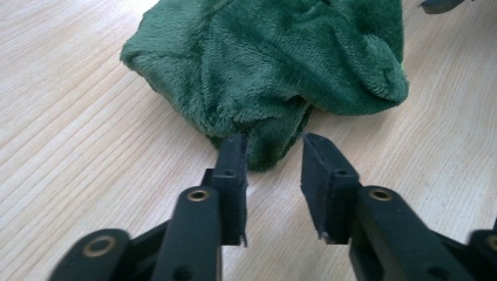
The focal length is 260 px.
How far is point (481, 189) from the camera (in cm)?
14.2
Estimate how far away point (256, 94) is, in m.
0.117
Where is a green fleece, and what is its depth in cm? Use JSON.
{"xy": [247, 61], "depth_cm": 12.2}
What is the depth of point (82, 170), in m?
0.151
